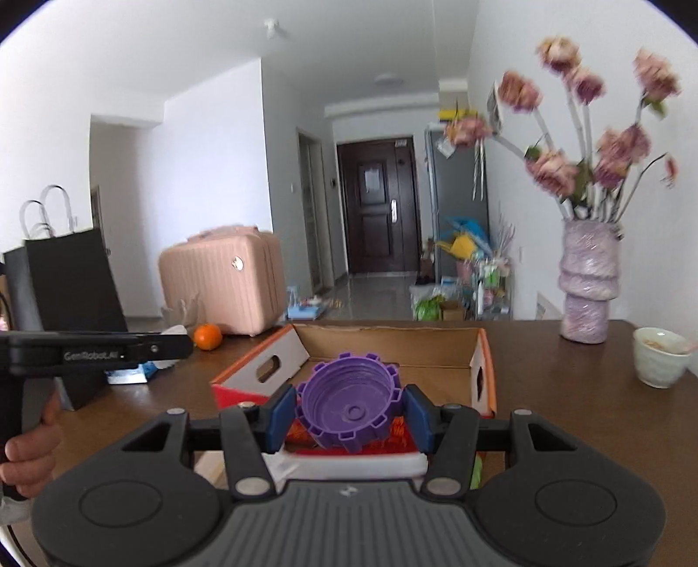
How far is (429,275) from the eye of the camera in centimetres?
409.7

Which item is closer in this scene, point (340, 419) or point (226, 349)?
point (340, 419)

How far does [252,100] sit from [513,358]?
3076mm

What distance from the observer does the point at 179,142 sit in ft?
8.96

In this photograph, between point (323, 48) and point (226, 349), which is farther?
point (323, 48)

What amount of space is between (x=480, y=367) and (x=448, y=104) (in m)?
3.67

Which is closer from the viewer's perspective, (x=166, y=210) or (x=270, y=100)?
(x=270, y=100)

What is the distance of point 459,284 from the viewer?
268.0cm

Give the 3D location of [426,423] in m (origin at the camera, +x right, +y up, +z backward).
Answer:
(0.024, -0.034, -0.097)

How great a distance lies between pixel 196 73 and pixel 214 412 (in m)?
3.38

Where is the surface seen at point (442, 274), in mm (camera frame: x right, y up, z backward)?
(898, 390, -3055)

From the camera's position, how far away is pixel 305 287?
3608mm

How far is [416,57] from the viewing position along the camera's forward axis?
248.4 centimetres

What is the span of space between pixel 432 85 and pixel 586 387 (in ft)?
13.79

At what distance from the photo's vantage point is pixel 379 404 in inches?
5.37

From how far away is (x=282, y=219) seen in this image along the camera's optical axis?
117.89 inches

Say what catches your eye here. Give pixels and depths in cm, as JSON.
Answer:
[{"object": "purple notched lid", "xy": [349, 401], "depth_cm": 14.1}]

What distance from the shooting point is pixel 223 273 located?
66.5cm
